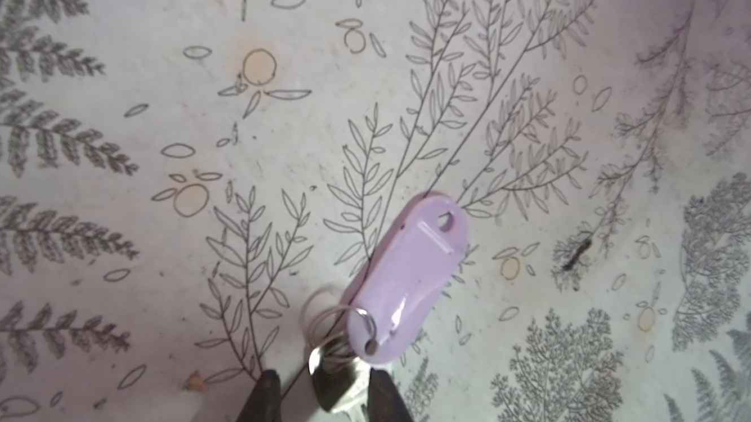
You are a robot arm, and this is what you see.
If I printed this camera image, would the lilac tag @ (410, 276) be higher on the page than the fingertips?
yes
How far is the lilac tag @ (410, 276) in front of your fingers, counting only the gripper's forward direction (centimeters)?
2.4
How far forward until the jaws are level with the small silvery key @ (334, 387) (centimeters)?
0.7
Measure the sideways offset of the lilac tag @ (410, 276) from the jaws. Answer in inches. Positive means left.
-1.0
